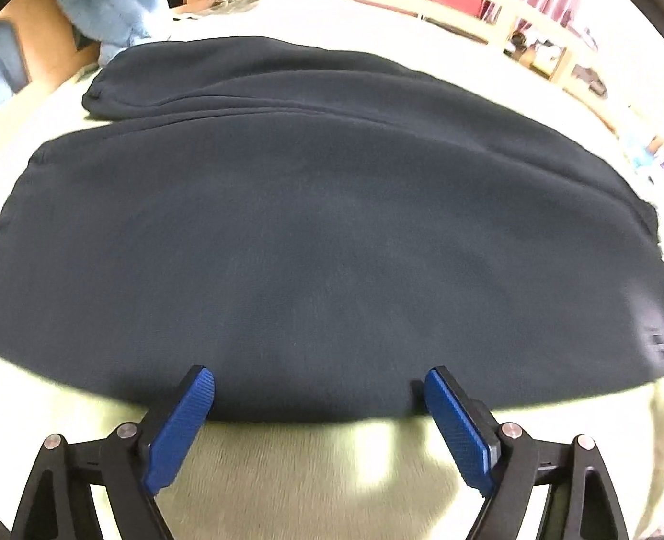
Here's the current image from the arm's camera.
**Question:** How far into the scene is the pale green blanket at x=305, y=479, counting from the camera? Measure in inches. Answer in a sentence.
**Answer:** The z-distance from the camera to the pale green blanket at x=305, y=479 is 3.9 in.

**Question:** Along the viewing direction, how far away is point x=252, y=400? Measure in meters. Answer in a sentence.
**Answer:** From the viewpoint of this photo, point x=252, y=400 is 0.113 m away.

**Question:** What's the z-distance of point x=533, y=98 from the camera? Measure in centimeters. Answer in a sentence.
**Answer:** Point x=533, y=98 has a depth from the camera of 48.3 cm.

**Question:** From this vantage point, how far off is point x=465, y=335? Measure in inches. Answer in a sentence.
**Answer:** From the viewpoint of this photo, point x=465, y=335 is 5.5 in away.

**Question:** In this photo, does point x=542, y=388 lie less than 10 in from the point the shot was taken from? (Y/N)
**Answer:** Y

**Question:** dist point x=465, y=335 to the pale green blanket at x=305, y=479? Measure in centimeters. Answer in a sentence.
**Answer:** The real-world distance between point x=465, y=335 and the pale green blanket at x=305, y=479 is approximately 10.5 cm.

